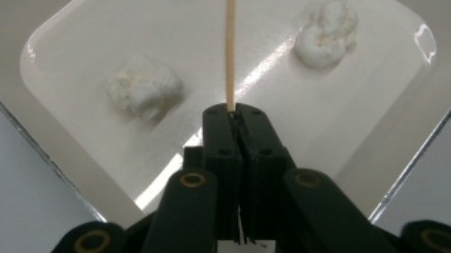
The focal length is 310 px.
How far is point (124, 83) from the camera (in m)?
0.111
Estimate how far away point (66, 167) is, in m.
0.100
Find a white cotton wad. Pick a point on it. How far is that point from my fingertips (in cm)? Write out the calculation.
Where the fingertips would meet: pixel (225, 133), depth ≈ 11.4 cm
White cotton wad: pixel (326, 42), depth ≈ 11.6 cm
Ahead = object depth − fingertip depth = 11.6 − 11.4 = 0.2 cm
Right of the fingertips ≈ 3.8 cm
Down from the fingertips ≈ -3.4 cm
Distance = √(ahead² + right² + down²) = √(0.2² + 3.8² + (-3.4)²) = 5.1 cm
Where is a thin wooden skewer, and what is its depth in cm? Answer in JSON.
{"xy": [230, 17], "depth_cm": 13.3}
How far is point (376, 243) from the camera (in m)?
0.052
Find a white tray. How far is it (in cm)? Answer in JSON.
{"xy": [94, 10], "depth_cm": 13.6}
